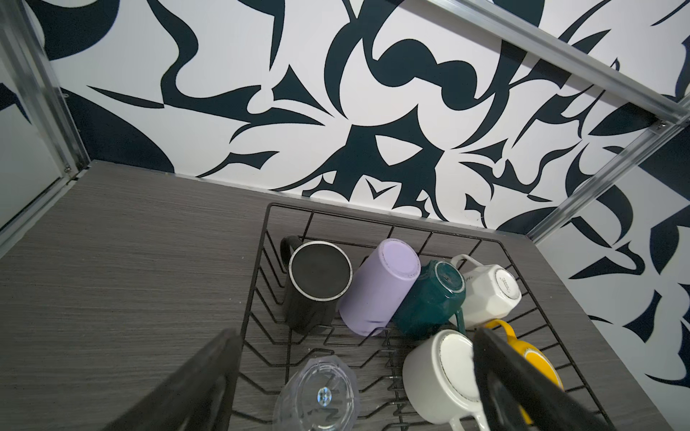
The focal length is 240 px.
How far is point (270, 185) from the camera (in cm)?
55.9
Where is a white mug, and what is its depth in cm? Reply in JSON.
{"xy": [439, 382], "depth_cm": 27.4}
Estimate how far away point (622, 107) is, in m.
0.550
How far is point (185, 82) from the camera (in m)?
0.403
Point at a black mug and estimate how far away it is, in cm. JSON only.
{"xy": [317, 264], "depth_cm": 30.3}
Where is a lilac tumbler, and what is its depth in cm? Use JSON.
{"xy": [386, 274], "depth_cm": 29.2}
